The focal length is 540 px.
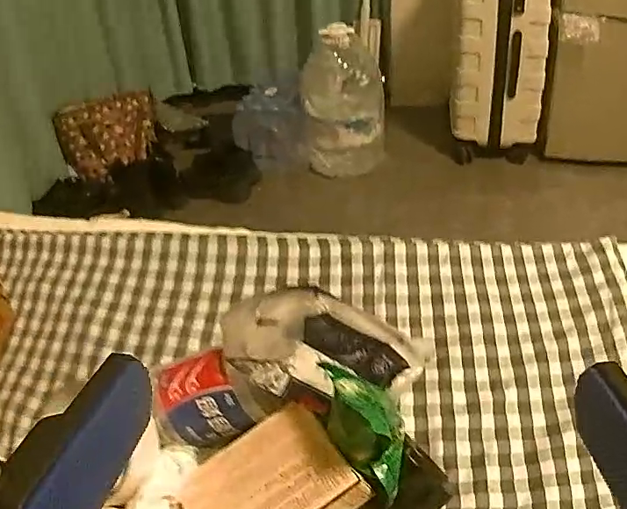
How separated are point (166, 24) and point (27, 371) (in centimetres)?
186.2

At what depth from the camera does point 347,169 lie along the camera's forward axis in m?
1.64

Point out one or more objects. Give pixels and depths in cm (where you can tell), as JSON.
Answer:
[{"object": "fridge", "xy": [612, 41], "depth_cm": 130.5}, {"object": "brown box", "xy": [274, 489], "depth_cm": 29.5}, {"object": "suitcase", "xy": [498, 59], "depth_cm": 143.2}, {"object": "water jug", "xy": [344, 111]}]

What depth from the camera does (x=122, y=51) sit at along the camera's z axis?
5.988ft

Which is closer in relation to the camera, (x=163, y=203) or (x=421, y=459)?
(x=421, y=459)

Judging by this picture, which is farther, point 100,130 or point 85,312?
point 100,130

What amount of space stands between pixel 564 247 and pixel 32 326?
19.27 inches

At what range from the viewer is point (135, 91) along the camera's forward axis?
1805mm

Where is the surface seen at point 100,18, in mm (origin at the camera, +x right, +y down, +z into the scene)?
(-757, -795, 1656)

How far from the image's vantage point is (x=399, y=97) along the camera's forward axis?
6.579ft

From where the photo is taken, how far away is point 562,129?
153.6 centimetres

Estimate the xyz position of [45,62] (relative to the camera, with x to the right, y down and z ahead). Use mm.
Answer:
(-835, -563, 1445)

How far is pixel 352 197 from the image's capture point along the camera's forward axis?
1.58m

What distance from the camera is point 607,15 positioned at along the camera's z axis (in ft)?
4.15

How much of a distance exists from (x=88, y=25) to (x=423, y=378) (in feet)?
5.59

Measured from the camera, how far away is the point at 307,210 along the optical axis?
1.56 m

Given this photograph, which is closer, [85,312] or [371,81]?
[85,312]

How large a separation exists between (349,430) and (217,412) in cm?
8.7
